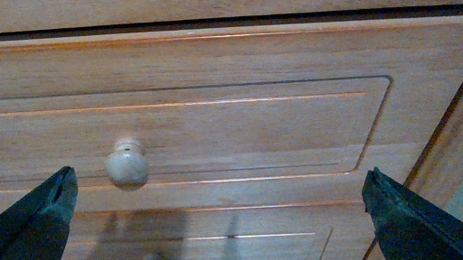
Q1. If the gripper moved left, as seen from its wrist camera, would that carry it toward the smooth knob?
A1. Yes

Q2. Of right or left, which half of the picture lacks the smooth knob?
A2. Right

